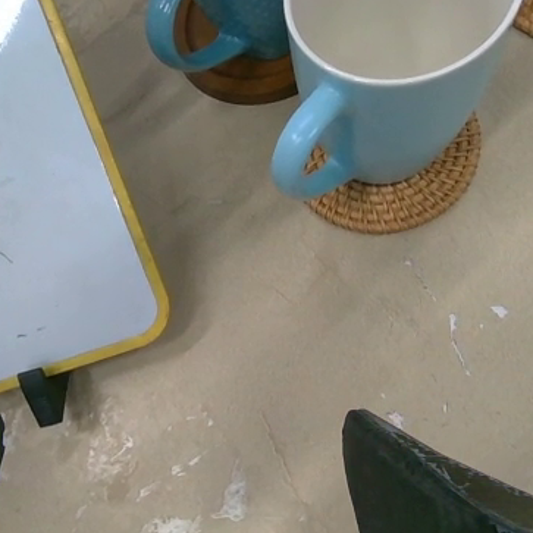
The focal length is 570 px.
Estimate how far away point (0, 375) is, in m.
0.298
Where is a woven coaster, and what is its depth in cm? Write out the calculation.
Position in the image: (392, 207)
Endpoints: (340, 225), (480, 152)
Apparent span = √((480 - 340)² + (225 - 152)²) = 158 px
True span ≈ 7.8 cm
Depth = focal length · true span / apparent span = 570 · 7.8 / 158 = 28.1 cm
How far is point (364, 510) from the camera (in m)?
0.130
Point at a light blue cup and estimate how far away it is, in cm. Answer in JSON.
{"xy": [395, 52], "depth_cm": 27.5}
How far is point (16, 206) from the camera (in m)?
0.271
